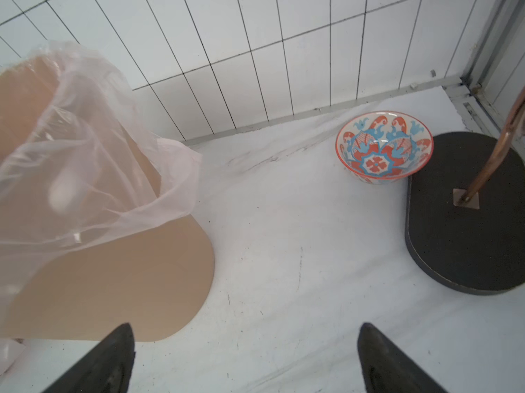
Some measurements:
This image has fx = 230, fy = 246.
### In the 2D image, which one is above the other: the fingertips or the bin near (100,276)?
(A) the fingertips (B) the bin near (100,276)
B

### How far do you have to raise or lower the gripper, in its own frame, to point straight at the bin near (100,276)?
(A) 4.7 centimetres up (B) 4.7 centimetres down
B

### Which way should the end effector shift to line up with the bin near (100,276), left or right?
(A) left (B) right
A

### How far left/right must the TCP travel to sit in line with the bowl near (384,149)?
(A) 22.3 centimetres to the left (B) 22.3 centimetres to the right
B

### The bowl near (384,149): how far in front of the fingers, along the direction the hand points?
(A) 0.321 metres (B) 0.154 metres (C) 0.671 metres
A

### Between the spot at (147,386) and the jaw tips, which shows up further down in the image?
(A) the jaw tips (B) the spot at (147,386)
B

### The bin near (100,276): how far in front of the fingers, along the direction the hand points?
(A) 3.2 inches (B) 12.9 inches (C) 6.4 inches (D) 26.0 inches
A

